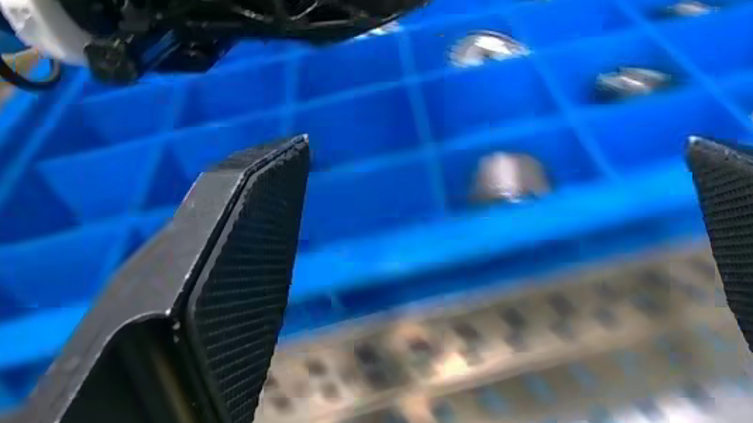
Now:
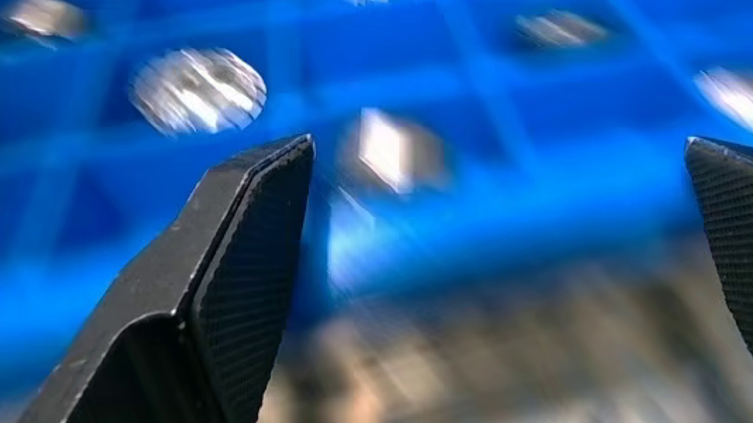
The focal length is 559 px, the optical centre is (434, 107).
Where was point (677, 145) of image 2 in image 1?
hidden
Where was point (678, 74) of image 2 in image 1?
[731, 108]
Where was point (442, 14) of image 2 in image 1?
[535, 74]
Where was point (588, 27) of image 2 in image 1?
[654, 76]
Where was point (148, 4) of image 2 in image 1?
[310, 82]
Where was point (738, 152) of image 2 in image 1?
on the gripper
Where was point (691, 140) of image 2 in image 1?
on the gripper
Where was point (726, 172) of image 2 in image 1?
on the gripper
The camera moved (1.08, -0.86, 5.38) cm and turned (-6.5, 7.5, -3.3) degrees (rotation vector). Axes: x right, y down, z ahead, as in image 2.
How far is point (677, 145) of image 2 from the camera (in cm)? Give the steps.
Match in image 1: hidden, so can't triangulate
Depth ~ 14.4 cm
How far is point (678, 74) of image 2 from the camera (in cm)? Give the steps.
Match in image 1: (731, 108)
Lens distortion: small
With the camera's turn undone = (731, 108) rotated by (6.5, -7.5, 3.3) degrees = (645, 60)
Shift in x = 645 - 678 = -33 px
Pixels from centre = 645 - 434 = 211 px
Depth = (focal length * move right - pixels from centre * move ahead) / shift = (559 * 1.08 - 211 * 5.38) / (-33) = (603.72 - 1135.18) / (-33) = -531.46 / (-33) = 16.1 cm
